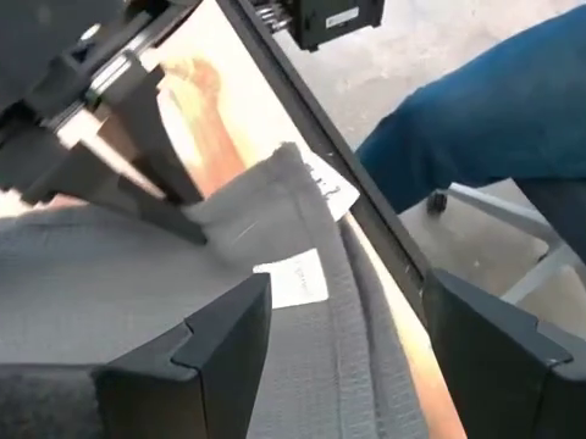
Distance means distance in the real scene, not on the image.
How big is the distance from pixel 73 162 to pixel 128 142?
26 mm

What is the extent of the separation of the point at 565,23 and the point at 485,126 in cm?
16.2

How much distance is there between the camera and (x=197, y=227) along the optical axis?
0.20 metres

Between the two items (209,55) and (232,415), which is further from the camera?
(209,55)

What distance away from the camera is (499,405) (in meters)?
0.07

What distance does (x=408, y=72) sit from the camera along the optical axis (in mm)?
1354

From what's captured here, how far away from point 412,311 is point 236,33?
21.5 centimetres

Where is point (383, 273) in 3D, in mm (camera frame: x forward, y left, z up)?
(191, -45, -27)

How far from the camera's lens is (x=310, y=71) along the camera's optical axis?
139.2 cm

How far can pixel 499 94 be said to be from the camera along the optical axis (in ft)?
1.68

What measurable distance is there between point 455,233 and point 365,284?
0.99m

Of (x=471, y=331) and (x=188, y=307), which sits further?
(x=188, y=307)

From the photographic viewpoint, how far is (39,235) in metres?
0.21

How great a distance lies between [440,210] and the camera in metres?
1.08

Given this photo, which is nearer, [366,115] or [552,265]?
[552,265]

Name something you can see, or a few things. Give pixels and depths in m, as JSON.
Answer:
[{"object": "label", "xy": [293, 279], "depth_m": 0.193}]

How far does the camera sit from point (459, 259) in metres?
1.05

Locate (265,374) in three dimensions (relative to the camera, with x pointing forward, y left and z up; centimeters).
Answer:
(17.5, 1.2, -6.9)
